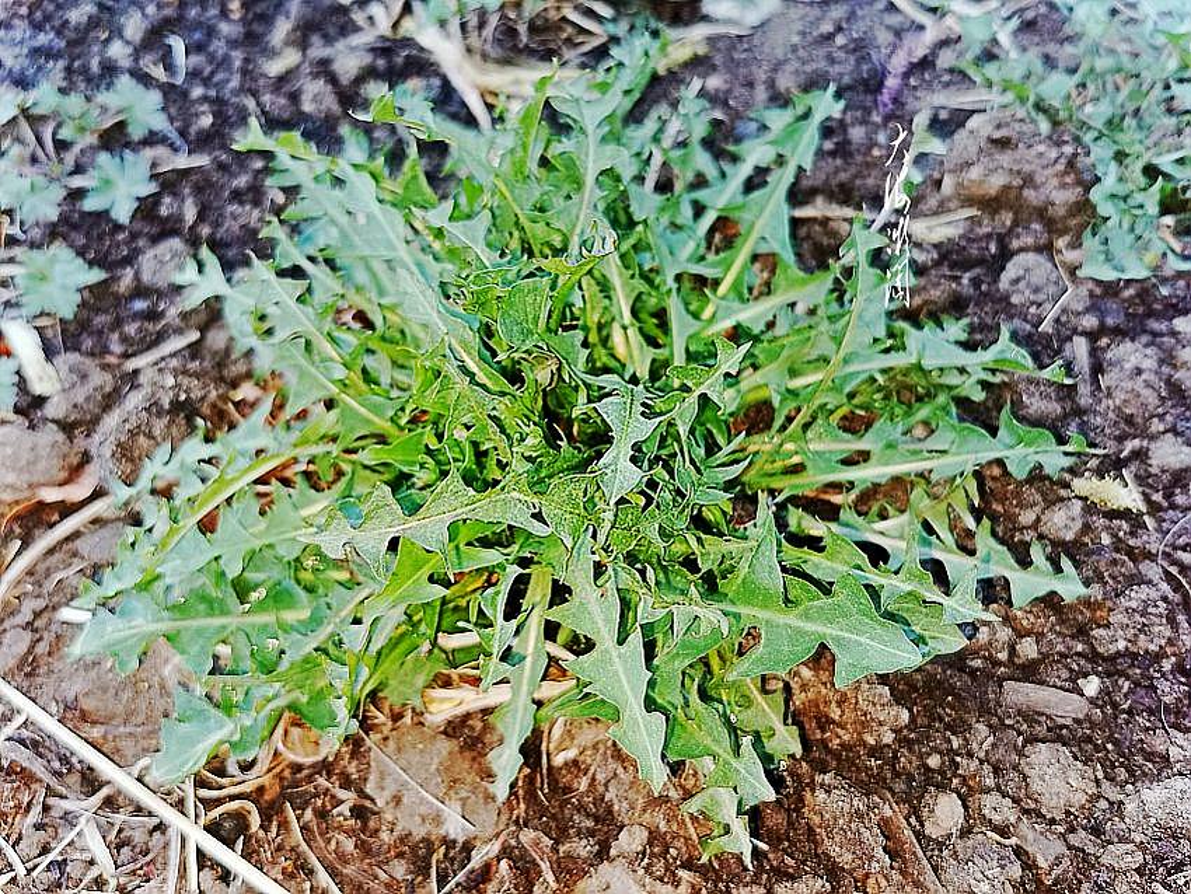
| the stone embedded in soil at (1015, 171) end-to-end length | 5.4 cm |
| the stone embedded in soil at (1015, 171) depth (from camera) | 63.4 cm |
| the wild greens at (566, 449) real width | 29.4 cm |
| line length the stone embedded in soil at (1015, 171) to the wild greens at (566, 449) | 23.3 cm |
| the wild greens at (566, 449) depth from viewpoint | 50.4 cm |
